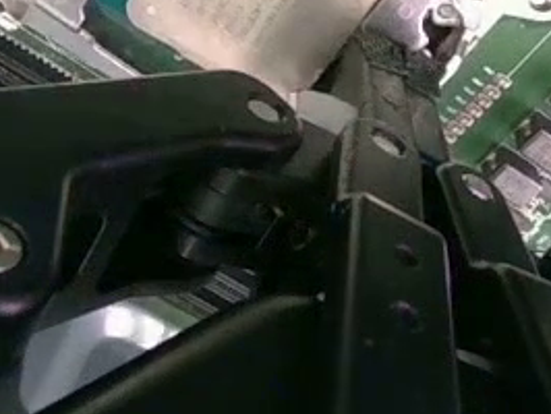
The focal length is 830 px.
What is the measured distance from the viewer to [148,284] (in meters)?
0.105

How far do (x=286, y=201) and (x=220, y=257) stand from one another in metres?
0.012

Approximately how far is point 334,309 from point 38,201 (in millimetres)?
30

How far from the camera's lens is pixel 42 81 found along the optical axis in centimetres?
17.0

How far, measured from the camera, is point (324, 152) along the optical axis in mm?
120

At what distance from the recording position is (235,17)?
0.494 feet

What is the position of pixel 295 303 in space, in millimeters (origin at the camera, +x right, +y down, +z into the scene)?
(2, 10, 87)

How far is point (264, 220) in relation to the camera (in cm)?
11.2

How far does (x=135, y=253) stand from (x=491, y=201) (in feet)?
0.174

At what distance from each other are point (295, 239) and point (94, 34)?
0.072 m

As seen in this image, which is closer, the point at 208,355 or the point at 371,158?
the point at 208,355

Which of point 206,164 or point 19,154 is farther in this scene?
point 206,164

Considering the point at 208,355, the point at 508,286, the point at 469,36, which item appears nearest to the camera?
the point at 208,355

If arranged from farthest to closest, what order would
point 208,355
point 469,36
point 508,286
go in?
point 469,36 → point 508,286 → point 208,355

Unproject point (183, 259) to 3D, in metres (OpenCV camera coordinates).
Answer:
(-0.012, 0.007, 0.108)

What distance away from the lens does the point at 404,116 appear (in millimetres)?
138

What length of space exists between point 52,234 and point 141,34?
90mm

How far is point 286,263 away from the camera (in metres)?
0.107

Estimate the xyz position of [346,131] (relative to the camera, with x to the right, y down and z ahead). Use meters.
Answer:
(0.011, -0.011, 0.121)

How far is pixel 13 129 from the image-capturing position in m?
0.084

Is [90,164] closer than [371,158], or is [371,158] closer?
[90,164]

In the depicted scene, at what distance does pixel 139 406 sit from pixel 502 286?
48mm

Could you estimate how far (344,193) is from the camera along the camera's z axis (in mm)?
102
